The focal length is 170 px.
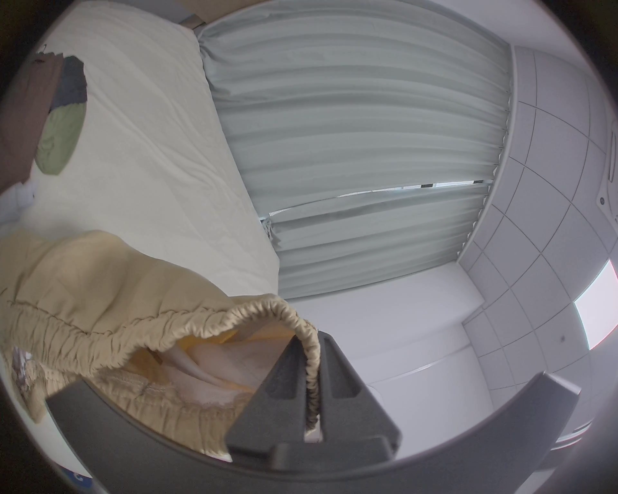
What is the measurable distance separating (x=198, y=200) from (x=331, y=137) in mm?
879

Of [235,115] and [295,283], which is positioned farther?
[295,283]

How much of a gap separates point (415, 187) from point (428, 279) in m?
1.479

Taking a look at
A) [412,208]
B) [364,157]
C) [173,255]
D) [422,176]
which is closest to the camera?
[173,255]

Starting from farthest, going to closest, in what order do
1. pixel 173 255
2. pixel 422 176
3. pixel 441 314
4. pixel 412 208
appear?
pixel 441 314, pixel 412 208, pixel 422 176, pixel 173 255

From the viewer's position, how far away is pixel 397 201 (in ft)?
4.389

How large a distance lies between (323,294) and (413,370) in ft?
5.788

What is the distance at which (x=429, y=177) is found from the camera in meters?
1.201

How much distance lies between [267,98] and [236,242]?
89.0cm

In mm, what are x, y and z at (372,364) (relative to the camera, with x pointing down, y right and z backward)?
(1638, 886, -1950)

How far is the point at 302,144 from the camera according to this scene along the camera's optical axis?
3.235 feet

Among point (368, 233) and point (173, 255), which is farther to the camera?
point (368, 233)

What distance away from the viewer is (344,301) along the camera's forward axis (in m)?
2.117

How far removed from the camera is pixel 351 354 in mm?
1816

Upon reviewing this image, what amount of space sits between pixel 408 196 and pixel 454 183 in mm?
590

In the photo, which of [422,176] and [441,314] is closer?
[422,176]

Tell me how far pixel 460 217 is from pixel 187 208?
2.408m

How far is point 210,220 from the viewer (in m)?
0.636

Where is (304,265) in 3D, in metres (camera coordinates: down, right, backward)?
(0.193, -0.045, -1.811)

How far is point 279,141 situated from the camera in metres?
0.960

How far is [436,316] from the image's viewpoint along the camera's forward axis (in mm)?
1773

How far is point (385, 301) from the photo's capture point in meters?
2.033

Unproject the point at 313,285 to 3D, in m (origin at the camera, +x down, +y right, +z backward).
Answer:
(0.456, 0.051, -1.990)
